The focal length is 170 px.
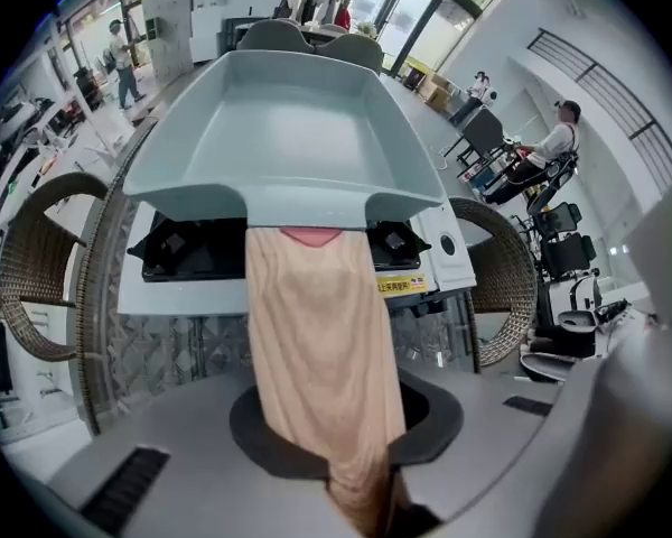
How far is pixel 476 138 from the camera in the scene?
3.907ft

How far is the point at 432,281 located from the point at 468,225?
1.907m

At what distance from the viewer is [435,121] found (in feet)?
7.070

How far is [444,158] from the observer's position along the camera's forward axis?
5.605 ft

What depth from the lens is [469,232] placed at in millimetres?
1429

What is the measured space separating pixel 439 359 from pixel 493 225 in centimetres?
55.4

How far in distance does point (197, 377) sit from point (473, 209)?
2.615 ft

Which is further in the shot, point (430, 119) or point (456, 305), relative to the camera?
point (430, 119)

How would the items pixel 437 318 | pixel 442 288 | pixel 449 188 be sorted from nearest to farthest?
pixel 442 288, pixel 437 318, pixel 449 188

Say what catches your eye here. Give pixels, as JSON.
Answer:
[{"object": "pan", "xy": [285, 136]}, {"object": "stove", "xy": [177, 297]}]

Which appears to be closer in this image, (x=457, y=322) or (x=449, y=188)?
(x=457, y=322)

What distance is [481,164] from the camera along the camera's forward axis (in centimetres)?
151.5

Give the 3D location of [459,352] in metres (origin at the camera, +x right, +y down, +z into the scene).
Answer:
(0.213, 0.145, 0.235)

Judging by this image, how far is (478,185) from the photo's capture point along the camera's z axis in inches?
67.75

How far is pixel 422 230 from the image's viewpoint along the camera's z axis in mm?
154

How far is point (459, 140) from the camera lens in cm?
146.0

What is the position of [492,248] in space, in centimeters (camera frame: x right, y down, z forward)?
(58.0, -7.7, 49.1)

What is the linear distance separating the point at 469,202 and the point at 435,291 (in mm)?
563
